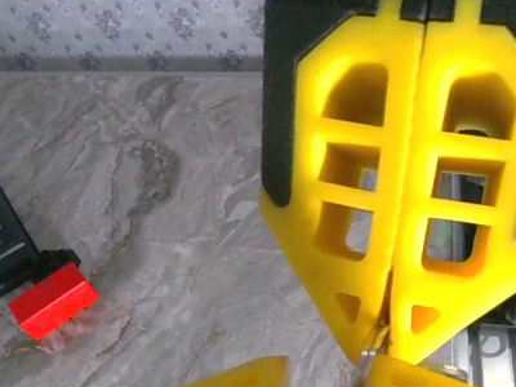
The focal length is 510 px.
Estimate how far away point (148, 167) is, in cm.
56.2
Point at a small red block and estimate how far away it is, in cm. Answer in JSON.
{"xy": [58, 297], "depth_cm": 41.8}
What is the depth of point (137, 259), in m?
0.474
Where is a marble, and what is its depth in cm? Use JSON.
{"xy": [130, 170], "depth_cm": 56.0}
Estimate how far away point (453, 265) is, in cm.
8.8
